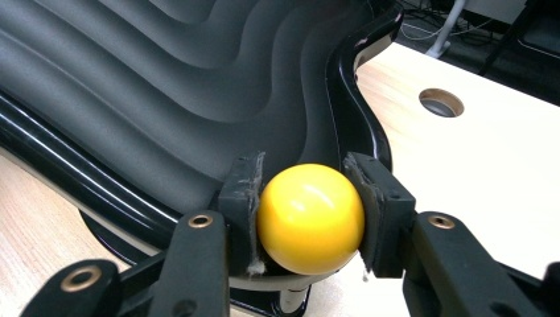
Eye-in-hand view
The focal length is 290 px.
The distance between the lens and the yellow ball located at (311, 218) is 0.079 m.
The camera is separated from the spot at pixel (385, 87) by 0.339 m.
Straight-line distance, the yellow ball located at (311, 218) to the spot at pixel (295, 181): 0.013 m.
Between the spot at pixel (330, 297) and the spot at pixel (315, 190), the nearer to the camera turns out to be the spot at pixel (315, 190).
From the viewpoint of this photo, the spot at pixel (436, 124) is 0.303 m away.
The distance of the spot at pixel (385, 87) from the spot at pixel (415, 28) is about 1.658 m.
